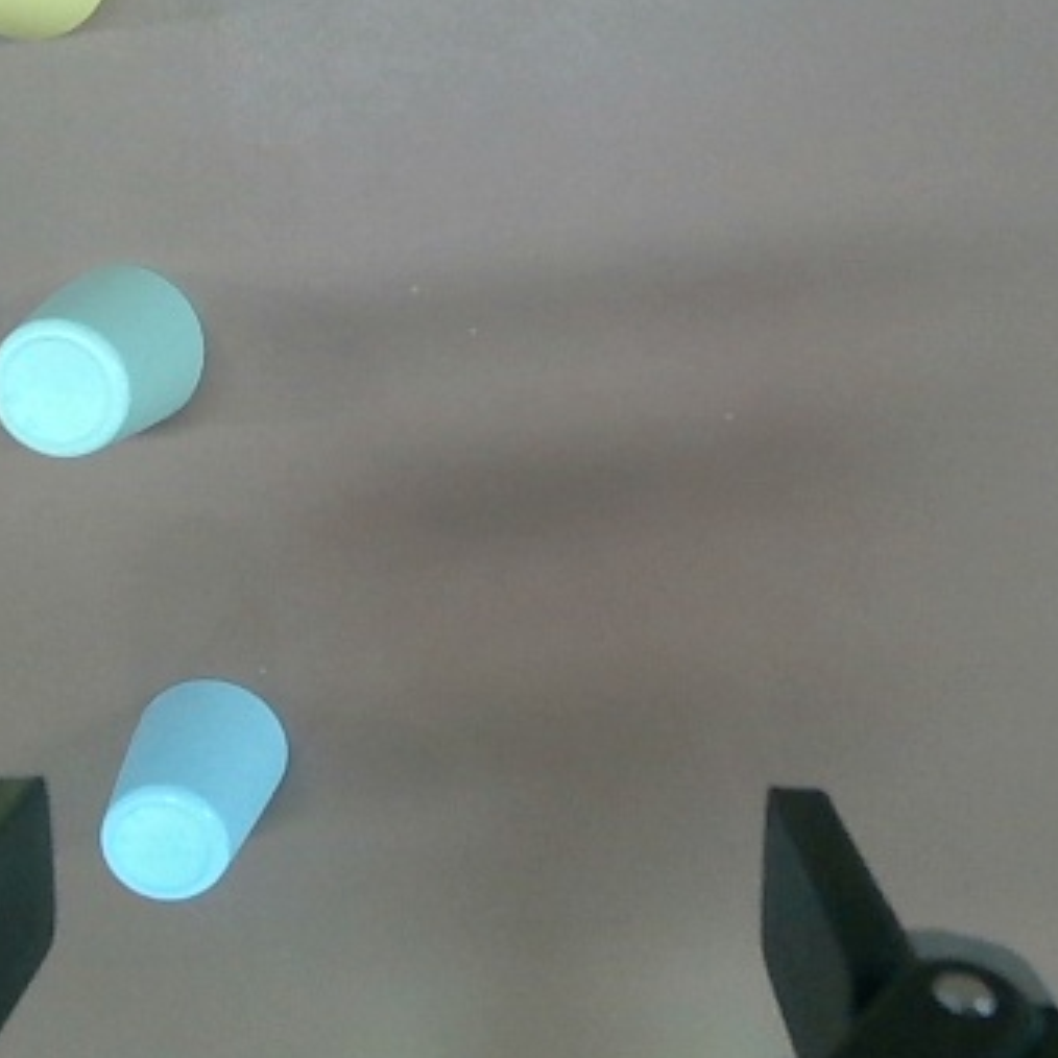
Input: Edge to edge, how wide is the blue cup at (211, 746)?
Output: Somewhere near 65 millimeters.
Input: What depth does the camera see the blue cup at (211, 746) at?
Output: Approximately 555 millimeters.
